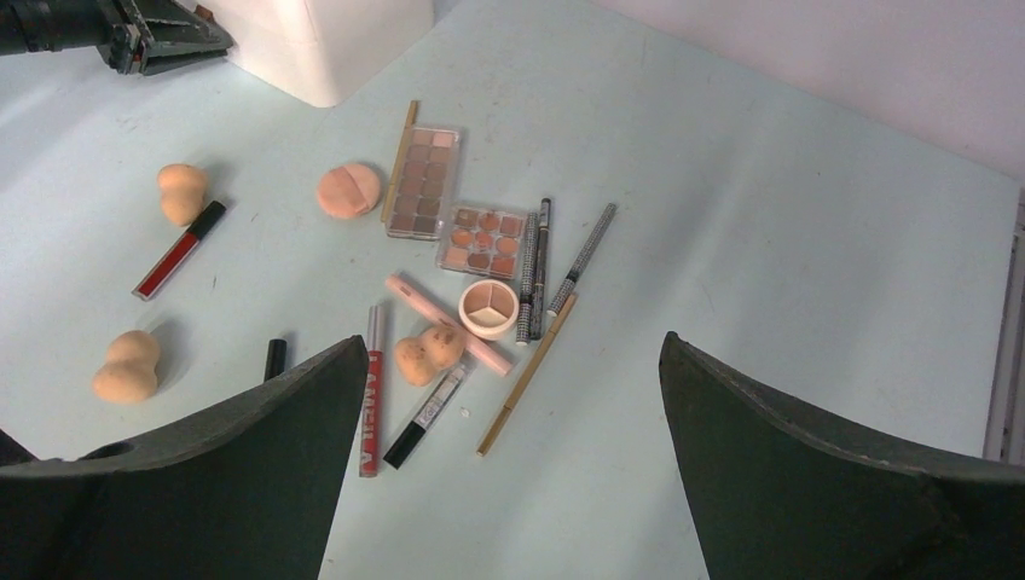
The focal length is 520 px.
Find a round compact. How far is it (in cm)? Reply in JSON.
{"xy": [488, 302], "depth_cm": 43.0}
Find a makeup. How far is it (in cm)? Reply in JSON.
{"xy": [186, 244], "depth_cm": 44.7}
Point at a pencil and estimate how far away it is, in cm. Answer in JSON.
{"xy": [571, 301], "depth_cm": 44.4}
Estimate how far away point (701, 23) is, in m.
0.601
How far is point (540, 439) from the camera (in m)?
0.394
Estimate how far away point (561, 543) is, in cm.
36.1
